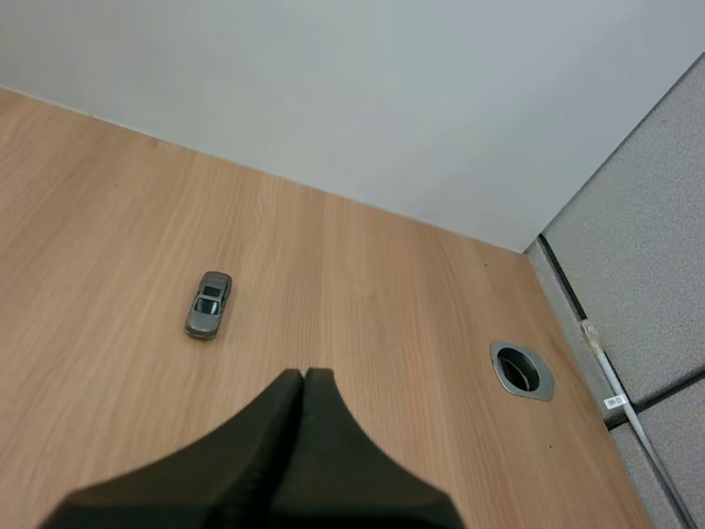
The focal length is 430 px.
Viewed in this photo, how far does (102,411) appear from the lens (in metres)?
0.288

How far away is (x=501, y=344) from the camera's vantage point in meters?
0.500

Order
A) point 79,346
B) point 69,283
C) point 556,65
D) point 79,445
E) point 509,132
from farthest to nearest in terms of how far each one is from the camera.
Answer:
1. point 509,132
2. point 556,65
3. point 69,283
4. point 79,346
5. point 79,445

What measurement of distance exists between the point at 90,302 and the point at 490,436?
37.1 cm

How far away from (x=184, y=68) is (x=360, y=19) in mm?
195

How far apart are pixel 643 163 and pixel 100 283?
598 mm

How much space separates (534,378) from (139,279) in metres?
0.428

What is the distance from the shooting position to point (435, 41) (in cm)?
44.4

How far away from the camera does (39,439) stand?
0.865 ft

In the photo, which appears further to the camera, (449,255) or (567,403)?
(449,255)

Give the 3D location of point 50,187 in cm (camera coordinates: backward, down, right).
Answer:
(-40.0, -7.7, -28.9)

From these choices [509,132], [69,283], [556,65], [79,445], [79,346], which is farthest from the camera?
[509,132]

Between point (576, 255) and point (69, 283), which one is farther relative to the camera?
point (576, 255)

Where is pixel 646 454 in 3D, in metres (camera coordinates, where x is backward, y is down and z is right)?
(-0.433, 0.190, 0.298)

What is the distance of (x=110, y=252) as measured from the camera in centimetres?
37.7

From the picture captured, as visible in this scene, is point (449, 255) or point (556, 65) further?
point (449, 255)

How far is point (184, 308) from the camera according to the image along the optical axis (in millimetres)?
370

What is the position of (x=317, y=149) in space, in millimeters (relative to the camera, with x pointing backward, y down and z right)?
(-531, -149, -47)

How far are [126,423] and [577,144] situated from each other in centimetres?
57.3

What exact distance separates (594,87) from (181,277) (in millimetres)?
496

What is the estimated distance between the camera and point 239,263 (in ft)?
1.406

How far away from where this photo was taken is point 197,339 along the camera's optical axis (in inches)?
13.92

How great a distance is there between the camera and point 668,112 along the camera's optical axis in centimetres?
49.2
